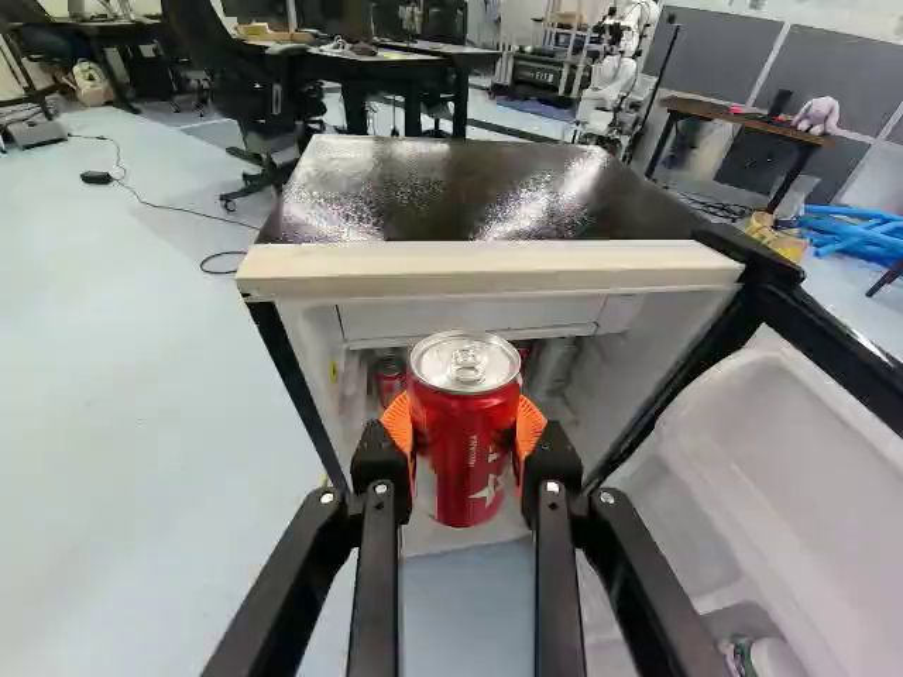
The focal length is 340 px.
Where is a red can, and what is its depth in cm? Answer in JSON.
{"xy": [466, 430], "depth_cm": 16.6}
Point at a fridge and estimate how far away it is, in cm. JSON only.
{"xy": [480, 270], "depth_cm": 26.9}
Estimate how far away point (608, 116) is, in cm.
240.5
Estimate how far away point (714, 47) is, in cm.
229.6
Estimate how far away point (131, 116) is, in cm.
334.2
